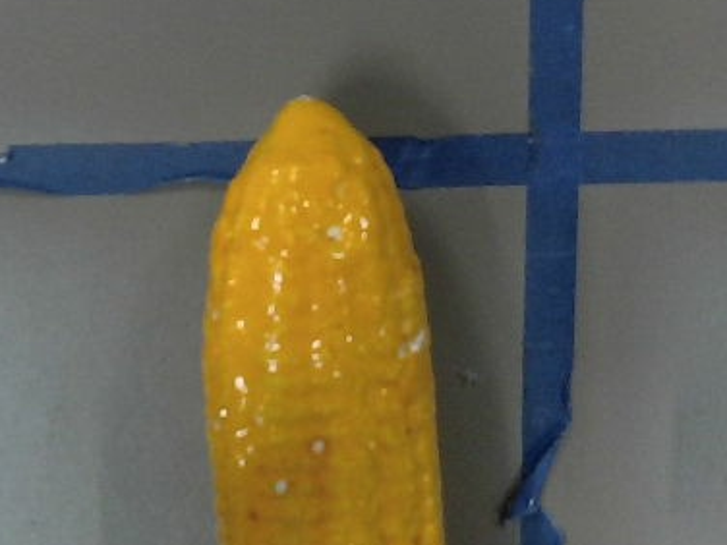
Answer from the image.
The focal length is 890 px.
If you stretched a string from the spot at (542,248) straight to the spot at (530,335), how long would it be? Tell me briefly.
About 1.7 cm.
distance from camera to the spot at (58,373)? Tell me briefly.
About 17.4 cm.
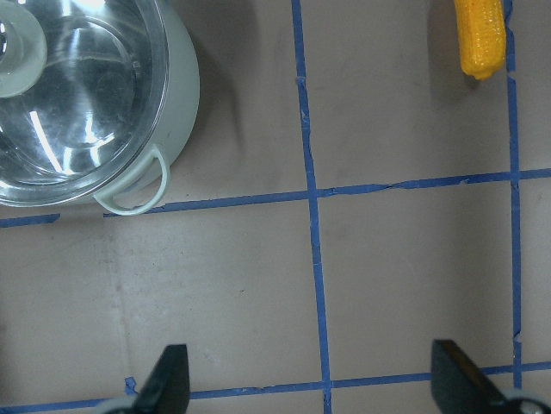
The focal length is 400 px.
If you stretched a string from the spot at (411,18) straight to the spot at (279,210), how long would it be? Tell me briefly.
About 26.2 cm.
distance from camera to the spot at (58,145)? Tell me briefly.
About 39.8 cm.
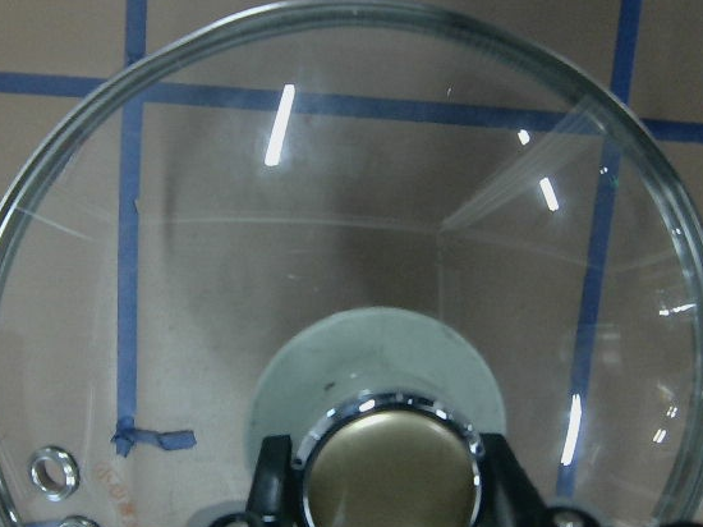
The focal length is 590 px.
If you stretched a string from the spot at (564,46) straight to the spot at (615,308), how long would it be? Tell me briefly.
About 13.6 cm.
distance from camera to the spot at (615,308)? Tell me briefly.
About 31.2 cm.
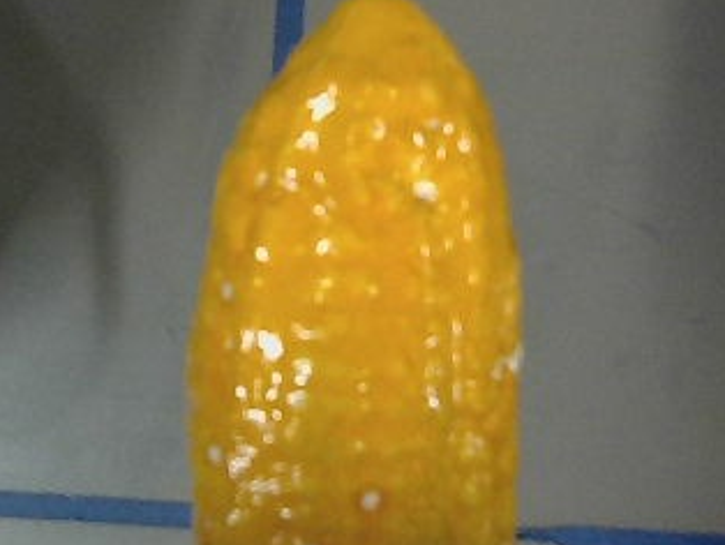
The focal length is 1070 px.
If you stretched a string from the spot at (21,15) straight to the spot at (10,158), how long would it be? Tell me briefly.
About 5.0 cm.
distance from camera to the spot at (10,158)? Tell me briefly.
About 36.4 cm.
